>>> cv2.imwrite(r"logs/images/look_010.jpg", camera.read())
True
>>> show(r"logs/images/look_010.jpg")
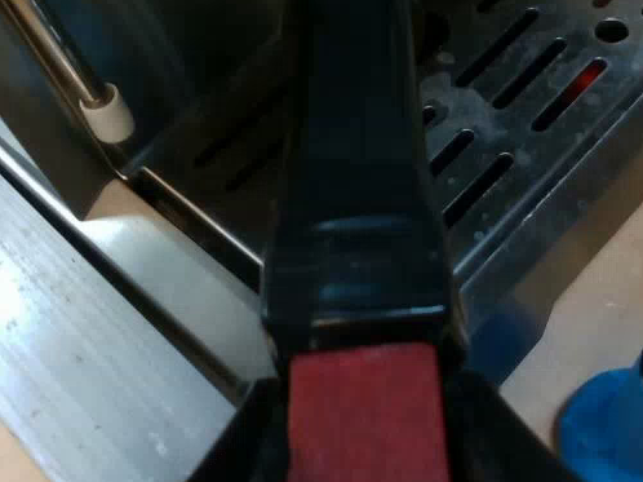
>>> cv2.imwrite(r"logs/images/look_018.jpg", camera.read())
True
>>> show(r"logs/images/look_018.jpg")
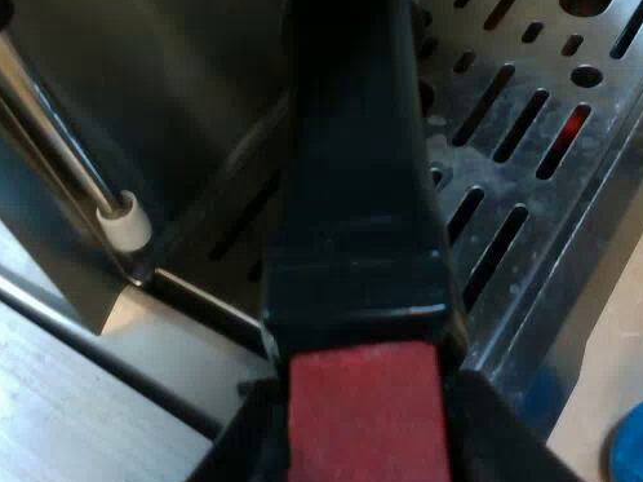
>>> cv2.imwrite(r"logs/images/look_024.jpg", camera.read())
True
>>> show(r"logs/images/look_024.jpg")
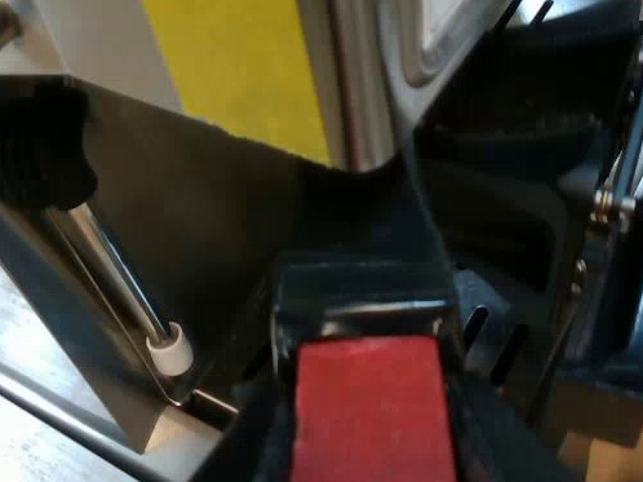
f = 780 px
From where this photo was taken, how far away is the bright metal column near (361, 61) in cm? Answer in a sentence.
The bright metal column near (361, 61) sits about 9.3 cm away.
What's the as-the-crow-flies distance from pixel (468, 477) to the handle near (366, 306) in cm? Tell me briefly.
About 2.4 cm, straight-line.
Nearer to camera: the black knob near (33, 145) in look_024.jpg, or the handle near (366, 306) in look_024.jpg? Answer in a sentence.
That's the handle.
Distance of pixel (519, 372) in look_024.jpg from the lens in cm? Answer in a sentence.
The depth is 26.9 cm.
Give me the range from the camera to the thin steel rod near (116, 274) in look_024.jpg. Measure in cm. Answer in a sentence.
The depth is 22.5 cm.
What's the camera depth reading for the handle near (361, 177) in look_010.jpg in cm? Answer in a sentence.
It's about 11.4 cm away.
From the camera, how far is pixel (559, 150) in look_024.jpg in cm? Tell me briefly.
Approximately 20.2 cm.
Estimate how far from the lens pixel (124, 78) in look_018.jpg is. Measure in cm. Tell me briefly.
Somewhere near 21.8 cm.
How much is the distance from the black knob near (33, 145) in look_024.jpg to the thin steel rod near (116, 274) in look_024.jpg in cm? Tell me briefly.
Roughly 5.3 cm.
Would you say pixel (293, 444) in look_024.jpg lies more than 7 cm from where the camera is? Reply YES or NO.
YES.
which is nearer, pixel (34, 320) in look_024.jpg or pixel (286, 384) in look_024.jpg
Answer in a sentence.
The closer one is pixel (286, 384) in look_024.jpg.
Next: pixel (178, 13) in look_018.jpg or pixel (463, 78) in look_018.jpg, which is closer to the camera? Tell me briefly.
Should be pixel (178, 13) in look_018.jpg.
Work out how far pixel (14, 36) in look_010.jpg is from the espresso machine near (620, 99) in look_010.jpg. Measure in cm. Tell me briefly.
About 18.3 cm, straight-line.
